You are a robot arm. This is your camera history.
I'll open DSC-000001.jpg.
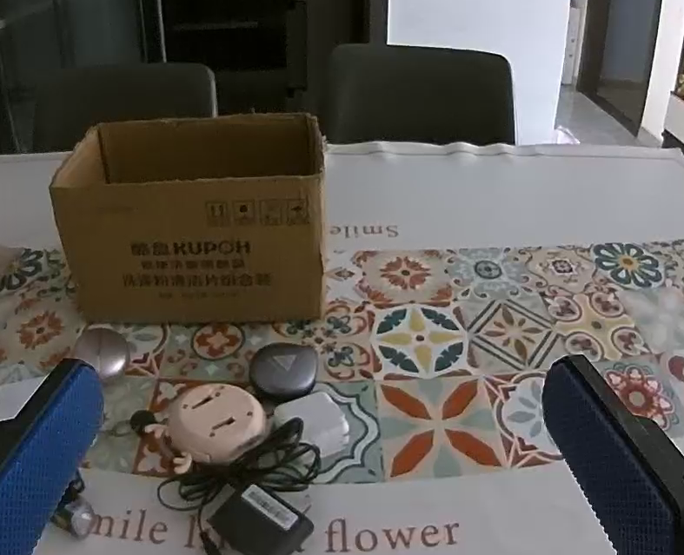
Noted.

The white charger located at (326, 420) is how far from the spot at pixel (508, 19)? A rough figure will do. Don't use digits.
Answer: one thousand five hundred fifteen millimetres
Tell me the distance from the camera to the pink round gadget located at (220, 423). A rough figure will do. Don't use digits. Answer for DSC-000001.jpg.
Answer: three hundred sixty-two millimetres
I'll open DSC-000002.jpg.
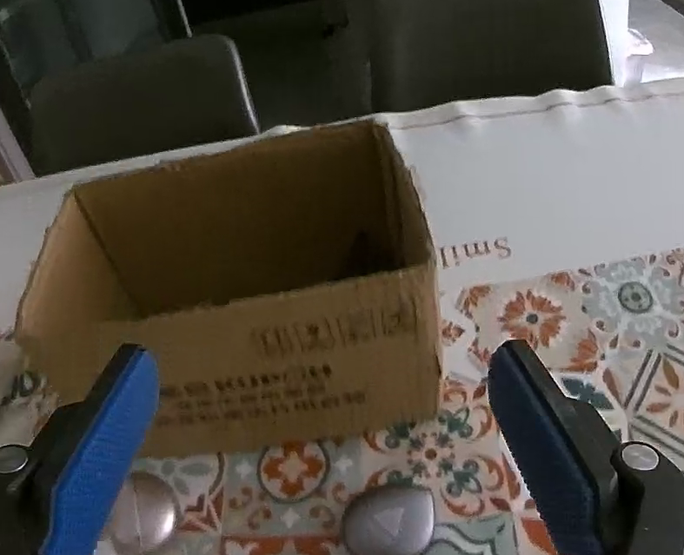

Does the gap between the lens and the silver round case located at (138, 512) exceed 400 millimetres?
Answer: nope
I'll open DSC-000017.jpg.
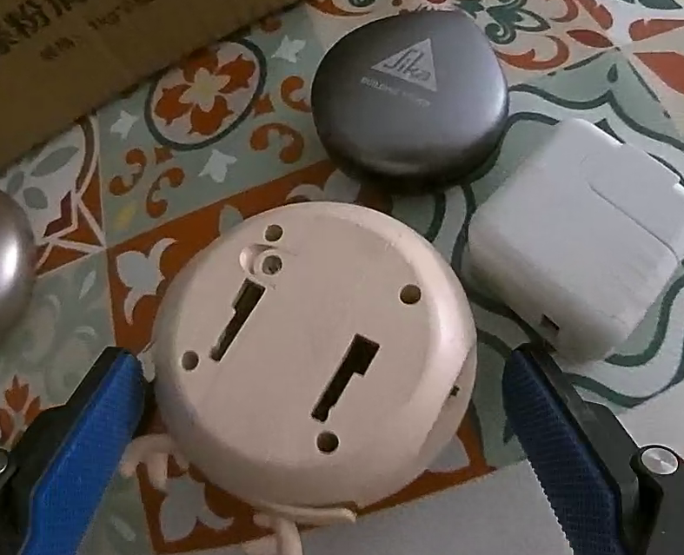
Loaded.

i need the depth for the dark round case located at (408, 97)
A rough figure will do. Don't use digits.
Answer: one hundred twenty-nine millimetres
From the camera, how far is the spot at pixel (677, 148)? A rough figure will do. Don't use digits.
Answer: one hundred thirty-three millimetres
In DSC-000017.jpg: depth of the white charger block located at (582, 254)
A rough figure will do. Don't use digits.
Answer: one hundred four millimetres
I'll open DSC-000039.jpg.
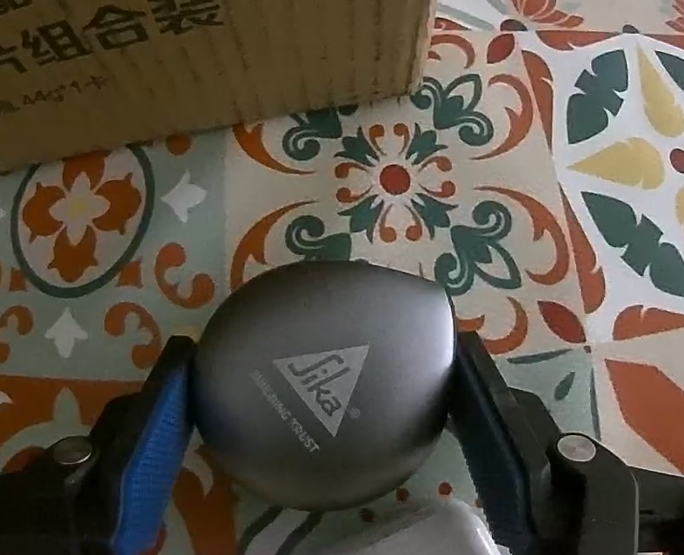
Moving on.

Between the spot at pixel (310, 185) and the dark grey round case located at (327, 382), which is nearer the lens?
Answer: the dark grey round case located at (327, 382)
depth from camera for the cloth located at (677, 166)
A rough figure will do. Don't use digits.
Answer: one hundred thirty-nine millimetres
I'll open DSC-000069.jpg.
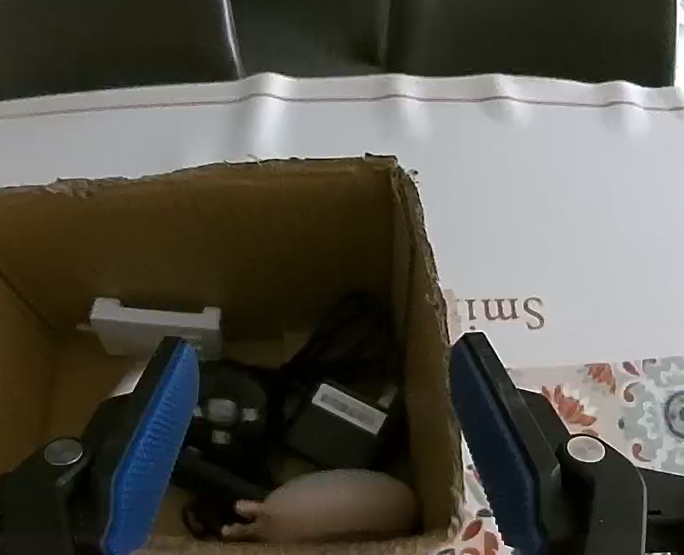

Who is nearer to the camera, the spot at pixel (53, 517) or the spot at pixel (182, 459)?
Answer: the spot at pixel (53, 517)
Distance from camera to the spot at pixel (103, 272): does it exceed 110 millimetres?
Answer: yep
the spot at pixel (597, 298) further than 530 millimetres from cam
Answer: nope
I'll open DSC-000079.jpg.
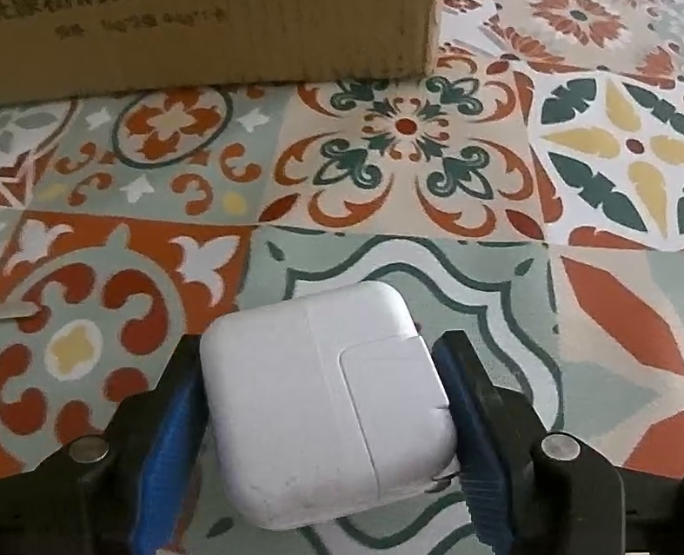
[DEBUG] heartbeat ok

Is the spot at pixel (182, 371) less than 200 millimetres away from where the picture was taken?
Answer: yep
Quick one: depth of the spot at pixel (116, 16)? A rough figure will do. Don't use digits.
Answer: one hundred sixty-nine millimetres
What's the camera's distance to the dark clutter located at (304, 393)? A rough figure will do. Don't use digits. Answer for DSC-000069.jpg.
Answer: two hundred seventy-seven millimetres
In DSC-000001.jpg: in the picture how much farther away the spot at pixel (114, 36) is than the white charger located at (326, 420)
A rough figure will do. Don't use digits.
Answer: one thousand one hundred sixty-eight millimetres
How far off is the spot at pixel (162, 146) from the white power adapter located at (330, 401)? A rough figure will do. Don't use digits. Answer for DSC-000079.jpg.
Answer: one hundred thirty-five millimetres
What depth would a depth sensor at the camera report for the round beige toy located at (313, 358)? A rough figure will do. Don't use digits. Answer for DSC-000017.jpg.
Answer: one hundred four millimetres
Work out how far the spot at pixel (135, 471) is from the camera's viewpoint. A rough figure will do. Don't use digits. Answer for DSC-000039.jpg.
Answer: seventy-three millimetres
